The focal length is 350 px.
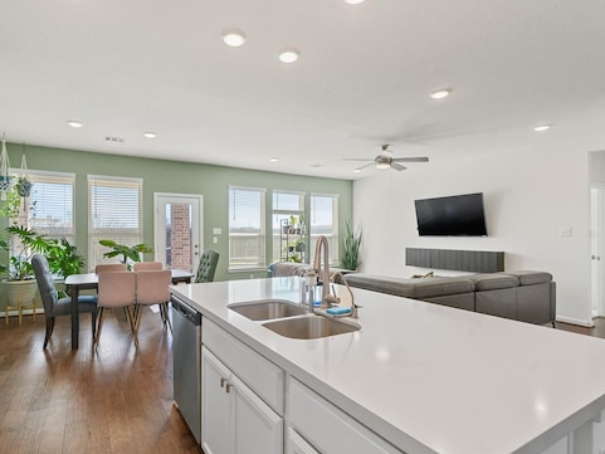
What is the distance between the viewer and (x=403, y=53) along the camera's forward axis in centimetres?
260

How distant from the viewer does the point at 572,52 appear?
8.81 ft

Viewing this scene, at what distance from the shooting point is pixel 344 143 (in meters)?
5.14

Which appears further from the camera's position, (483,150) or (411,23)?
(483,150)

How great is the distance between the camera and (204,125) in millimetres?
4125

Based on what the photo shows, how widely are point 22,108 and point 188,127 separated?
66.6 inches

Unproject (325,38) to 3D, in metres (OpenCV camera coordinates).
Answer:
(0.14, -1.24, 2.36)

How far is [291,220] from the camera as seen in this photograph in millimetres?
7597

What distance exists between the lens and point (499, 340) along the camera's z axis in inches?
51.3

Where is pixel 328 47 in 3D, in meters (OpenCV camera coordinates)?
(0.17, -1.24, 2.47)

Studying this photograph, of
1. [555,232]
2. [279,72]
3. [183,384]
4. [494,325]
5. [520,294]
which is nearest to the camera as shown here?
[494,325]

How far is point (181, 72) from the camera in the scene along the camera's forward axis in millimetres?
2755

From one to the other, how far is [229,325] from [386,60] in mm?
2264

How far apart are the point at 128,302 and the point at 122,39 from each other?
2.49 meters

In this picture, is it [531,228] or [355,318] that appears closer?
[355,318]

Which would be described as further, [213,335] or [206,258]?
[206,258]

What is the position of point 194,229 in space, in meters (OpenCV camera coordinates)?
(-2.00, 0.05, 6.31)

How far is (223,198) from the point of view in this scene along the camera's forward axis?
660cm

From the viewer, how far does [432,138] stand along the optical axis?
16.3 ft

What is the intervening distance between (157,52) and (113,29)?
33 centimetres

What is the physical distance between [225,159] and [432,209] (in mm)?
3811

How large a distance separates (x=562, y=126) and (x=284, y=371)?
4.95 meters

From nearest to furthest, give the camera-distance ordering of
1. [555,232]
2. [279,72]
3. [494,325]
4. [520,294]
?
[494,325] < [279,72] < [520,294] < [555,232]
